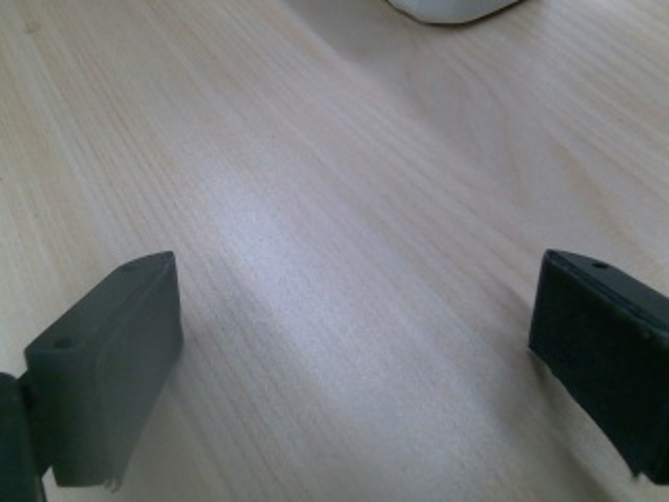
distance from camera to the surface at (356, 446)? 93 mm
Depth to the surface at (356, 377), please. 100 mm
hey which is further back, the surface at (657, 425) or the surface at (61, 239) the surface at (61, 239)
Estimate depth: the surface at (387, 203). 122 mm
